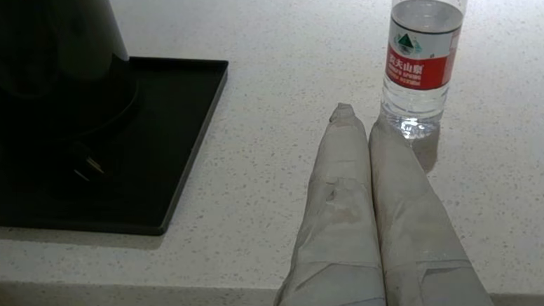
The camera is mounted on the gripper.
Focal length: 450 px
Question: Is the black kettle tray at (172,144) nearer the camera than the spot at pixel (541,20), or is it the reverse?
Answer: The black kettle tray at (172,144)

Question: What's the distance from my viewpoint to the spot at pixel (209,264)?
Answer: 0.355 m

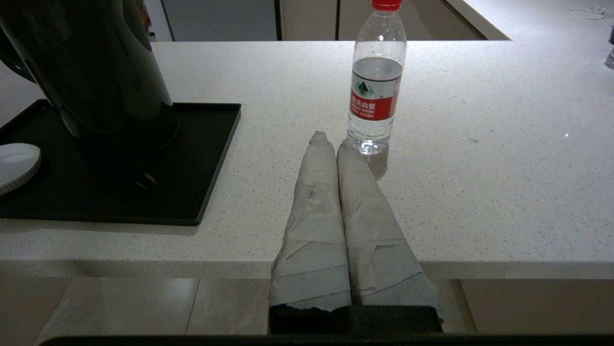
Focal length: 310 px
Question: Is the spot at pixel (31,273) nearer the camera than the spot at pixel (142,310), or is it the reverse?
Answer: The spot at pixel (31,273)

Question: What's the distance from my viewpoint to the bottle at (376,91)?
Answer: 0.380 m

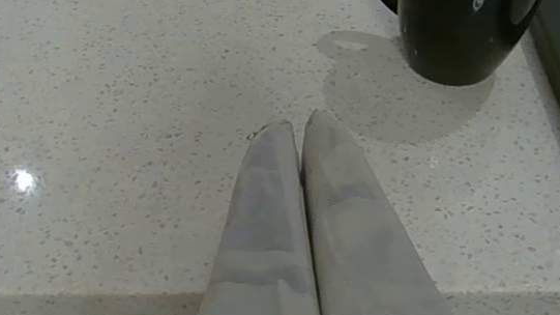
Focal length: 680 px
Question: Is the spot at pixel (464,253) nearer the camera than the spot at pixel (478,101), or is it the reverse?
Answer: The spot at pixel (464,253)

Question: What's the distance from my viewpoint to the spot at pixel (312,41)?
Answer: 0.492 m

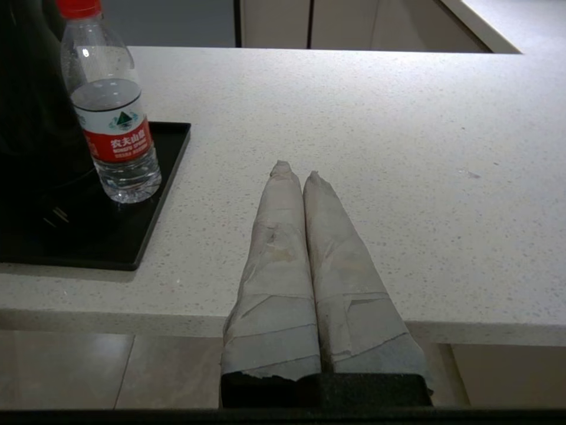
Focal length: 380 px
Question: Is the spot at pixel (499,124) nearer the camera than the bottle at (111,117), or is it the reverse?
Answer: The bottle at (111,117)

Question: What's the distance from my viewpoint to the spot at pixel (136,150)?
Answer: 0.379 m

